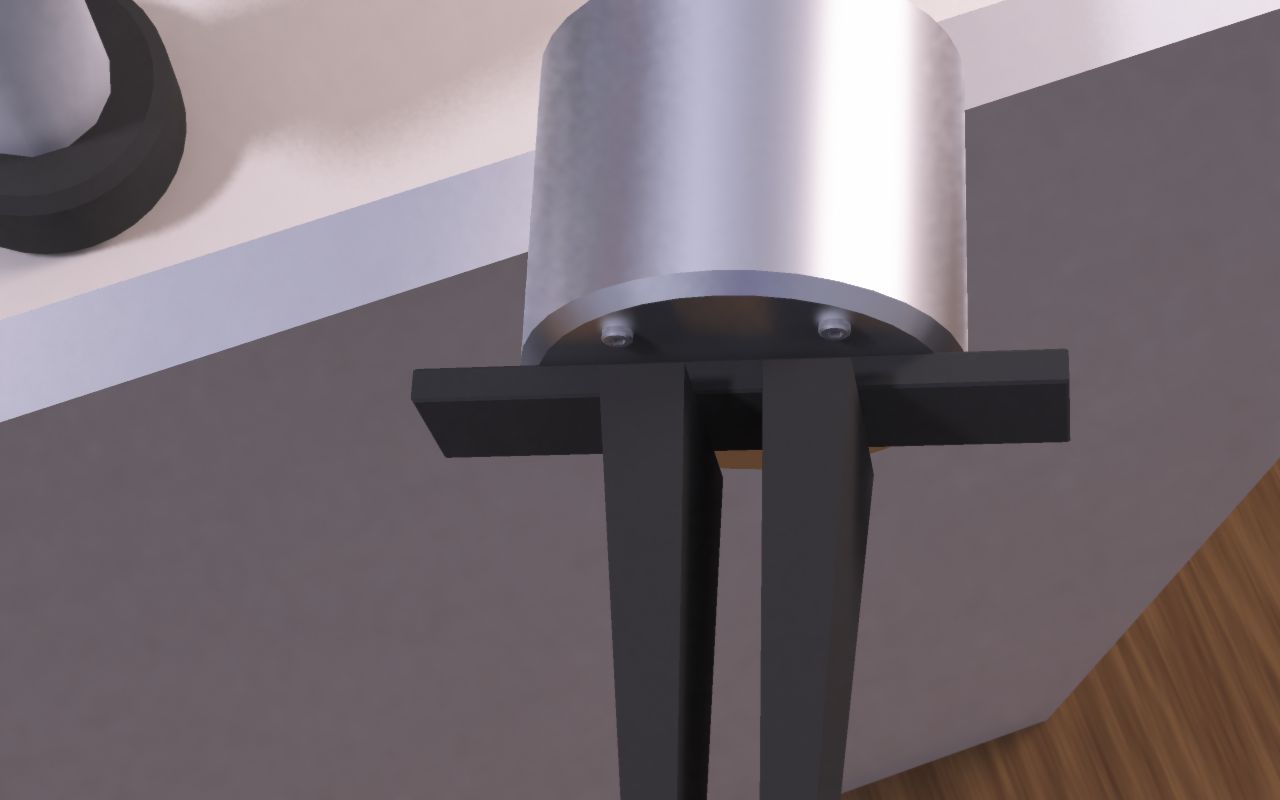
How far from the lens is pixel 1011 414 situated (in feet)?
1.299

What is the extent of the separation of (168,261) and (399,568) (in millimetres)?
110

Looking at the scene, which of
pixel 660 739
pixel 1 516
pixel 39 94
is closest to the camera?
pixel 660 739

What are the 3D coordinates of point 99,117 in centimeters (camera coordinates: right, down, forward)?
(-14.4, -7.5, 66.2)

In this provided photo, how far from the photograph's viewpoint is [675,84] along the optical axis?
390mm

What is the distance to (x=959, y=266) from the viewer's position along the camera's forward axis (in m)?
0.400

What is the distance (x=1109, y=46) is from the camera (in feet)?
1.640

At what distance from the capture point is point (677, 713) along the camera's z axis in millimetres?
367

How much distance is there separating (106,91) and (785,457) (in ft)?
1.118

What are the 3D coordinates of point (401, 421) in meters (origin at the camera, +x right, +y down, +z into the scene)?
(-0.053, 0.005, 0.551)

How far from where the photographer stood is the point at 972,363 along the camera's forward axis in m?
0.388

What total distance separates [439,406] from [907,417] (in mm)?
76

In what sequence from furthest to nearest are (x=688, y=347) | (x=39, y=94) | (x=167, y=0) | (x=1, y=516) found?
1. (x=167, y=0)
2. (x=39, y=94)
3. (x=1, y=516)
4. (x=688, y=347)

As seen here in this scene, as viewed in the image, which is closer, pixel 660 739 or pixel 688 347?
pixel 660 739

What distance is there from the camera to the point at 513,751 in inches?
37.45

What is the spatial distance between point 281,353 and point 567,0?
0.836ft

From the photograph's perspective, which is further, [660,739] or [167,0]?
[167,0]

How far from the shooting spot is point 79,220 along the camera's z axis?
66.6cm

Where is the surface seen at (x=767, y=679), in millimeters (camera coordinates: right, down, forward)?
(19, 41, 366)

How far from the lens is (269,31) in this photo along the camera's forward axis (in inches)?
27.93

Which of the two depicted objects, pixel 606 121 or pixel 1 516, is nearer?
pixel 606 121

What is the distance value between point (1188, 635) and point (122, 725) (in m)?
0.866

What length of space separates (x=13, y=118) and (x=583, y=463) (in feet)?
0.559
